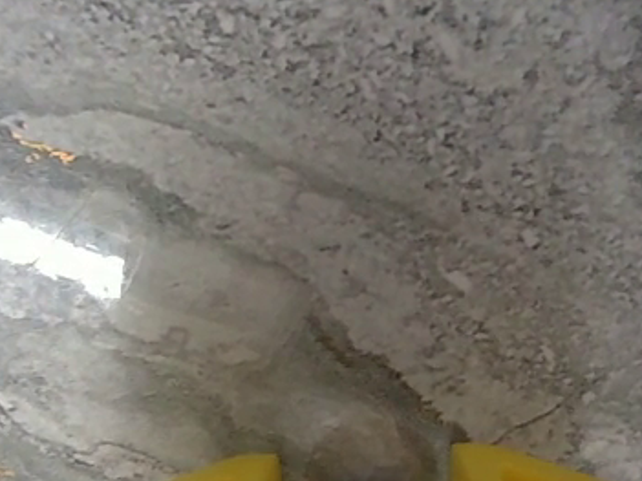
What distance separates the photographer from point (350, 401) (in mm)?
89

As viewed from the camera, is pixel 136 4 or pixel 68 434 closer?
pixel 136 4

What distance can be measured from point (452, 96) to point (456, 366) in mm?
33

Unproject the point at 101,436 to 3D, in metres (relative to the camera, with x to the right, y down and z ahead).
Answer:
(-0.028, 0.025, 0.093)

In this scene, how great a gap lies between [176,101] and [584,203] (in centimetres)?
4.5

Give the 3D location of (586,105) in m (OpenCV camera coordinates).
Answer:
(0.027, -0.014, 0.072)

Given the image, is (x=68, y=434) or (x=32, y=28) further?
(x=68, y=434)

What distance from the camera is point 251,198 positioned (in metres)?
0.078

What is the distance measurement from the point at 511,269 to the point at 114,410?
0.169 ft

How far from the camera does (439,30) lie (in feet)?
0.228

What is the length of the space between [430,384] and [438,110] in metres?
0.034

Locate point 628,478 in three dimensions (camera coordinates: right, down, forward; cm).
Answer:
(4.0, 3.1, 9.3)

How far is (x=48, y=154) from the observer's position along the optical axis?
0.252ft

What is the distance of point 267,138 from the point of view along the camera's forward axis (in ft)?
0.246

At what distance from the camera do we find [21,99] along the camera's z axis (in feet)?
0.244

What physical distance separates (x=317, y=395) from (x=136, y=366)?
0.073 ft

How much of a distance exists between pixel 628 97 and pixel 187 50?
0.045m

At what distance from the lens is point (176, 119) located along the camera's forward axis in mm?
75

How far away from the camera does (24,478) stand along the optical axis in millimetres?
96

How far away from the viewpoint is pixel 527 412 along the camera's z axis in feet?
0.291
